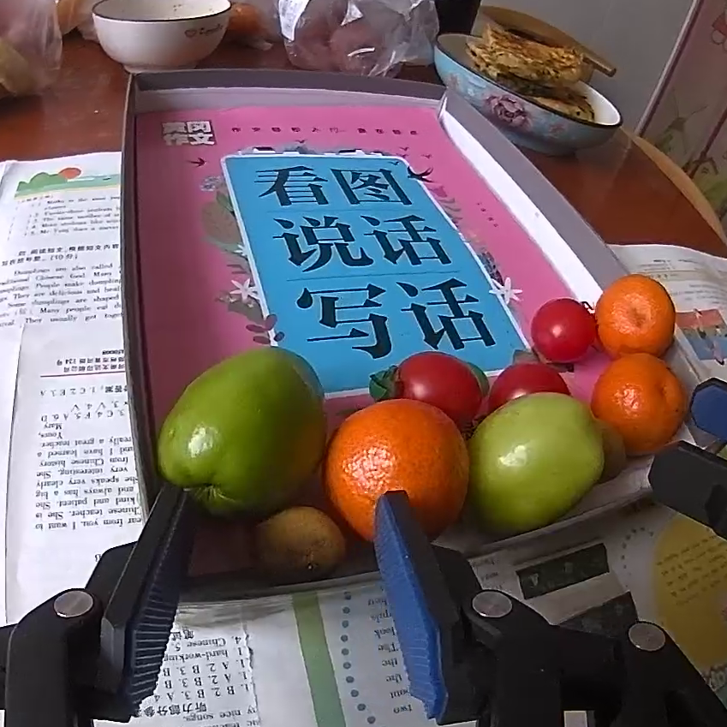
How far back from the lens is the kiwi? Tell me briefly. The camera is 13.2 cm from the kiwi.
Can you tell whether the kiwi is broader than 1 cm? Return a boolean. true
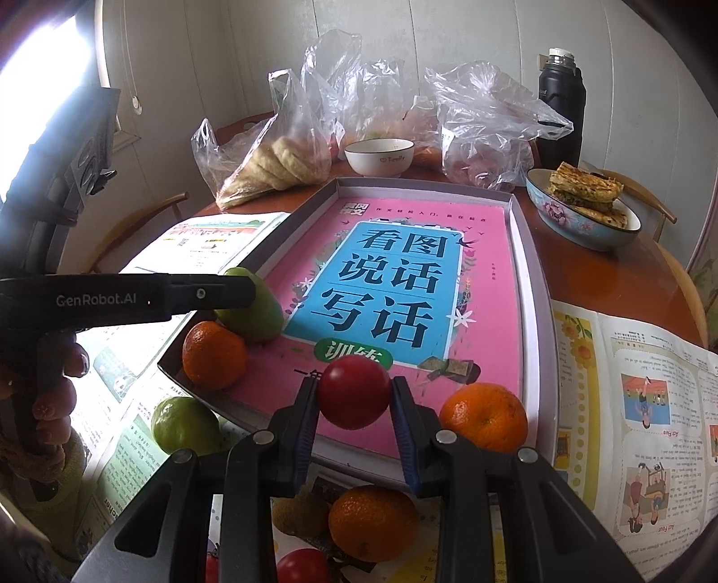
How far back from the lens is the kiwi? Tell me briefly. The camera is 9.8 cm from the kiwi.
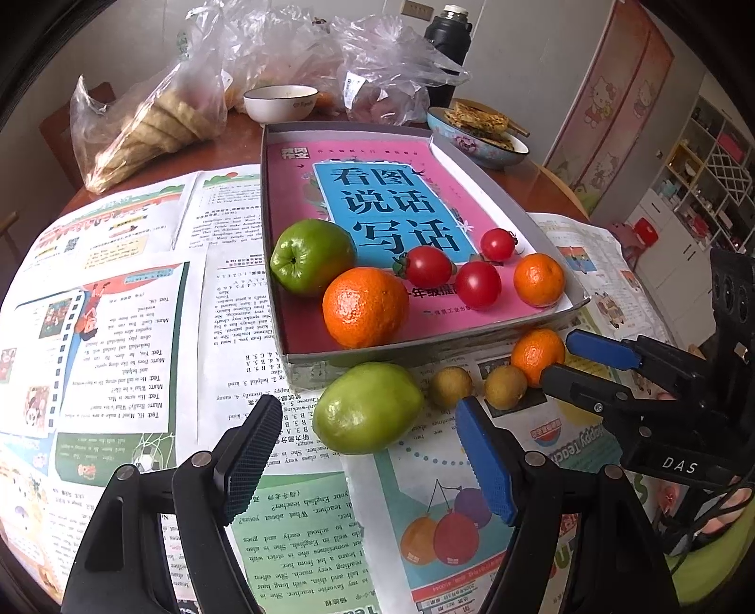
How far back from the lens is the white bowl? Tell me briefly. The camera is 29.5 cm from the white bowl.
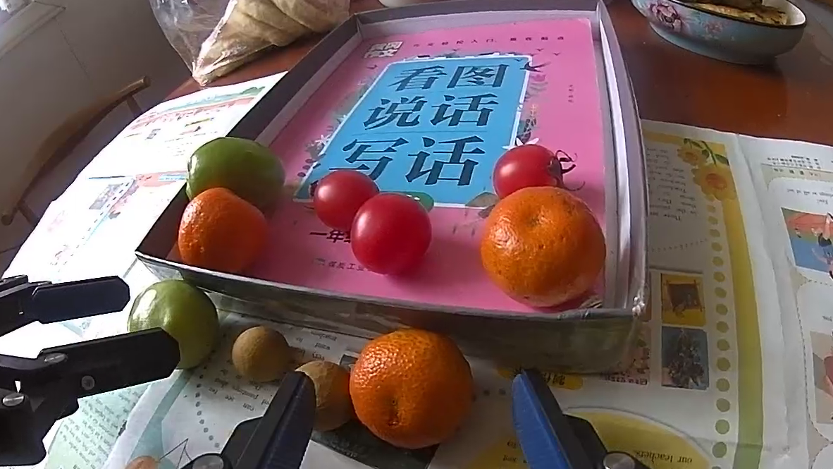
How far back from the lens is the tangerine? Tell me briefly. The camera is 12.2 cm from the tangerine.
